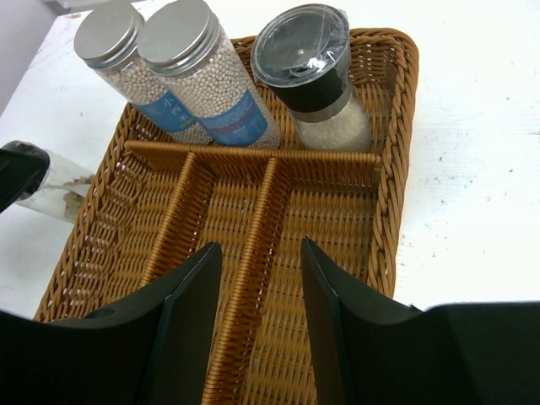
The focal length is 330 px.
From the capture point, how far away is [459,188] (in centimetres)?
27.4

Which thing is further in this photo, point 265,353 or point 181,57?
point 265,353

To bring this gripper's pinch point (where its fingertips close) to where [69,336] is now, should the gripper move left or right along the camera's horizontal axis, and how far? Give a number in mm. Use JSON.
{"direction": "left", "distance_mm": 21}

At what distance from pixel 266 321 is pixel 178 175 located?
188 millimetres

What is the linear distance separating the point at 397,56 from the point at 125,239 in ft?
1.048

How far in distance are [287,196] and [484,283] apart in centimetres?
17.0

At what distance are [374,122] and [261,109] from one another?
0.106 metres

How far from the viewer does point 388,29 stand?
11.02 inches

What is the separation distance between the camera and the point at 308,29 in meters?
0.202

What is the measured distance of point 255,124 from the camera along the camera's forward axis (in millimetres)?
288

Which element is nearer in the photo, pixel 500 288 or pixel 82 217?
pixel 500 288

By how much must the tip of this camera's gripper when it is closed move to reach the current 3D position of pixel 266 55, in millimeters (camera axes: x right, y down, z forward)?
(2, -114, 60)

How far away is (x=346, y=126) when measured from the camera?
25.2cm

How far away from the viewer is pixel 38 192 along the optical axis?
0.326 m

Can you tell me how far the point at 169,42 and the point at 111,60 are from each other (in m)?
0.063

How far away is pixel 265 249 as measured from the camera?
275 mm

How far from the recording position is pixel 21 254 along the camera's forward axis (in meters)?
0.424

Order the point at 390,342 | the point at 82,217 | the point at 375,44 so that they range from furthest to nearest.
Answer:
the point at 82,217
the point at 375,44
the point at 390,342

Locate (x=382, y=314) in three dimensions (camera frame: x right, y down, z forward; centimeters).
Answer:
(2.3, 2.2, 6.8)

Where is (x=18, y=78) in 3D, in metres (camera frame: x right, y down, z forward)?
(-0.487, -0.244, 0.632)

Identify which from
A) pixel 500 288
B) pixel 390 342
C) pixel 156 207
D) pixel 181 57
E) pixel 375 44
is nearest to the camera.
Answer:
pixel 390 342

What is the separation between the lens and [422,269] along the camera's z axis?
0.262 metres

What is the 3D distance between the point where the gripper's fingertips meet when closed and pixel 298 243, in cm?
15.0

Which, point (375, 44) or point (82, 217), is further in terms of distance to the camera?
point (82, 217)

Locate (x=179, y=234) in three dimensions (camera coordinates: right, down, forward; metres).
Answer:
(-0.084, 0.027, 0.304)

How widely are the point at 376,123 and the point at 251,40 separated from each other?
152mm

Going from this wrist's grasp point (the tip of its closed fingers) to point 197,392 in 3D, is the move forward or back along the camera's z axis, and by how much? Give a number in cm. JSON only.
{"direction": "back", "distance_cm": 5.5}
